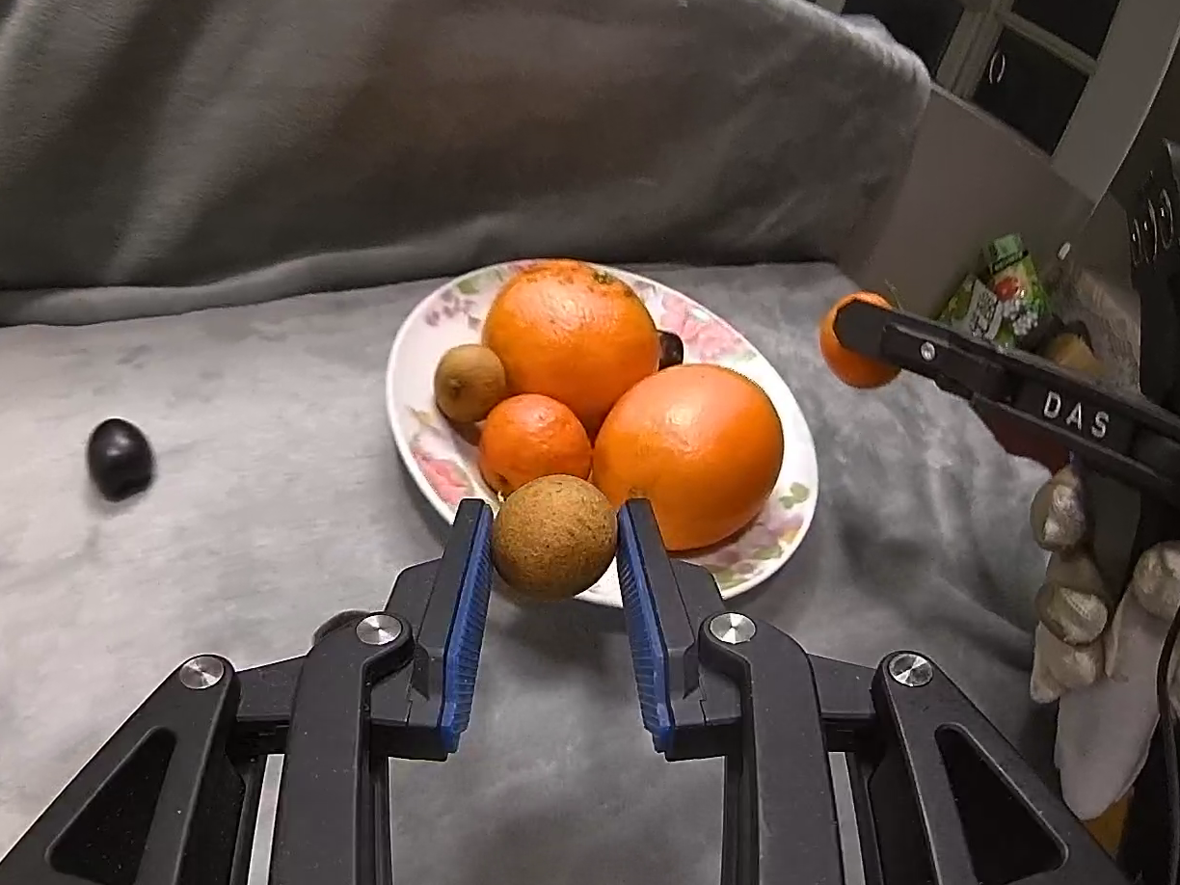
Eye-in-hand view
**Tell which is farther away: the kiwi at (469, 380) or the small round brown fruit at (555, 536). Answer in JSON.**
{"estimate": "kiwi"}

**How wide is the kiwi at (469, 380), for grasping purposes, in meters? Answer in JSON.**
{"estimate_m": 0.026}

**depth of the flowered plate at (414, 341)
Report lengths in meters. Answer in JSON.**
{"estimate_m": 0.229}

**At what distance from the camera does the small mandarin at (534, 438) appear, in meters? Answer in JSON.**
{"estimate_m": 0.196}

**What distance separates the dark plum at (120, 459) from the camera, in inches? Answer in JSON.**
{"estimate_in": 6.5}

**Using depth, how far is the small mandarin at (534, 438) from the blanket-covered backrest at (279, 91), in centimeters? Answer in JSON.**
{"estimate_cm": 17.5}

